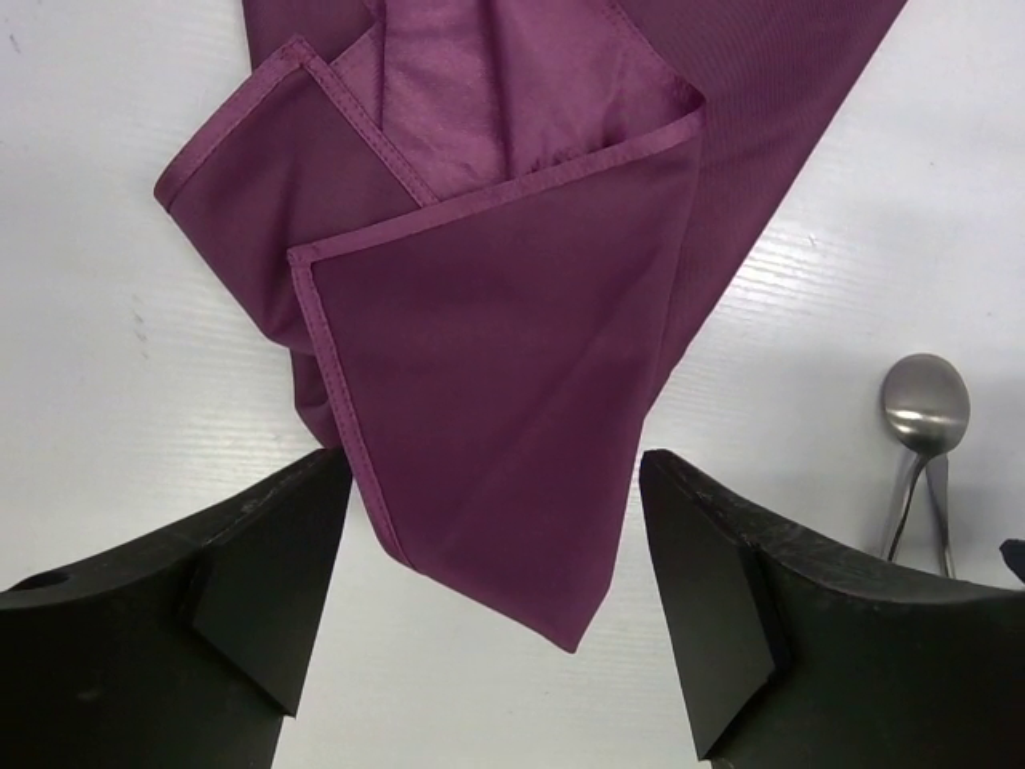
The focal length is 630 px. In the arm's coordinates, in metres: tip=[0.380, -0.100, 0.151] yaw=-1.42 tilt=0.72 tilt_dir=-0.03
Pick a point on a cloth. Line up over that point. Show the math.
Cloth: pixel (486, 209)
Spot straight below the gripper: (461, 387)
Gap right in the picture ≈ 0.013 m
Gap up in the picture ≈ 0.070 m
Picture right, in the arm's axes = (cos(yaw), sin(yaw)) = (cos(-1.42), sin(-1.42)) = (0.150, -0.989)
Picture up, in the arm's axes = (-sin(yaw), cos(yaw)) = (0.989, 0.150)
Move = gap right × picture right + gap up × picture up = 0.013 × (0.150, -0.989) + 0.070 × (0.989, 0.150) = (0.071, -0.002) m
Goal = tip + move = (0.380, -0.100) + (0.071, -0.002) = (0.451, -0.102) m
Length of the move = √(0.071² + (-0.002)²) = 0.071 m
Already lined up (within 0.02 m)? 0.071 ≥ 0.02, so no
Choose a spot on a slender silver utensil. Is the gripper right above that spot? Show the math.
Slender silver utensil: pixel (926, 407)
Spot straight below the gripper: (461, 387)
Gap right in the picture ≈ 0.243 m
Gap up in the picture ≈ -0.025 m
Picture right, in the arm's axes = (cos(yaw), sin(yaw)) = (cos(-1.42), sin(-1.42)) = (0.150, -0.989)
Picture up, in the arm's axes = (-sin(yaw), cos(yaw)) = (0.989, 0.150)
Move = gap right × picture right + gap up × picture up = 0.243 × (0.150, -0.989) + (-0.025) × (0.989, 0.150) = (0.012, -0.244) m
Goal = tip + move = (0.380, -0.100) + (0.012, -0.244) = (0.392, -0.344) m
Length of the move = √(0.012² + (-0.244)²) = 0.244 m
Lined up (within 0.02 m)? 0.244 ≥ 0.02, so no
